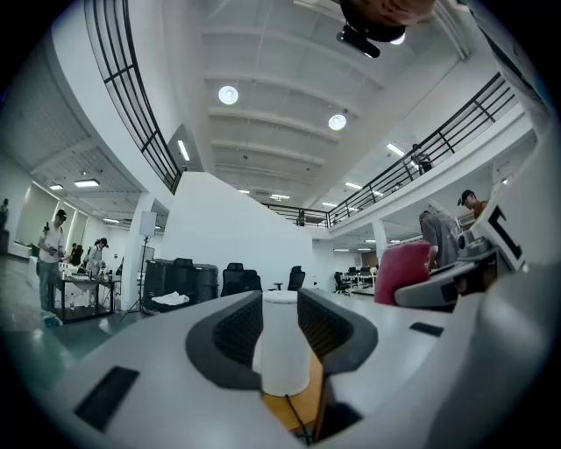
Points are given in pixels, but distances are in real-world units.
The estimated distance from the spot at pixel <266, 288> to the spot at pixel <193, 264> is 175.1 cm.
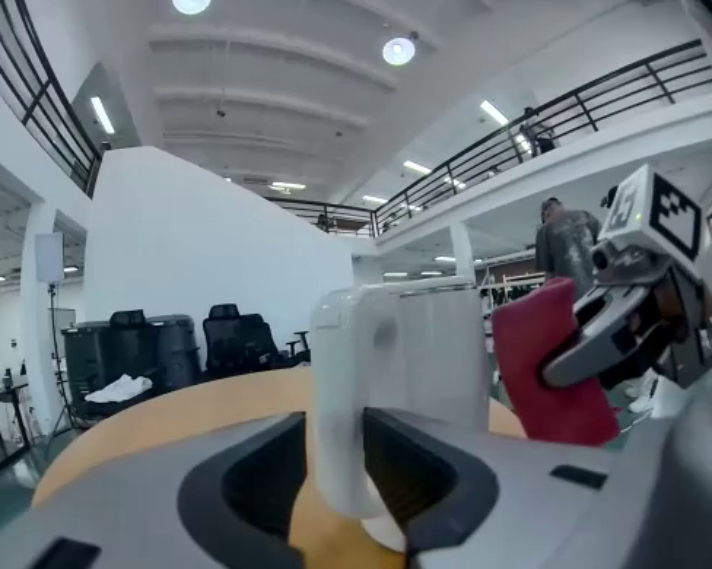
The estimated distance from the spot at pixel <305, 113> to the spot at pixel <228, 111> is 203.1 cm.
